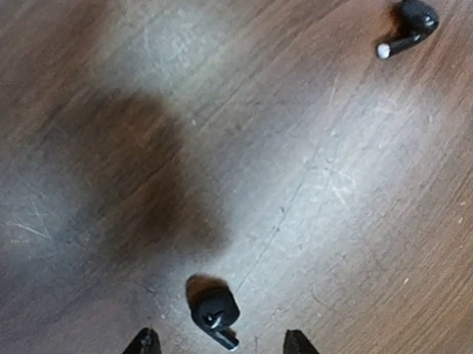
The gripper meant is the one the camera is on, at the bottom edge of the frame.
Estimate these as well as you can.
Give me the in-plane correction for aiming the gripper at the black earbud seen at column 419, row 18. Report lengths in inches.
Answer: Right 3.0 inches and up 3.7 inches
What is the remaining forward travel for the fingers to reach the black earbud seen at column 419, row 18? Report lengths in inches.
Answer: Approx. 2.5 inches
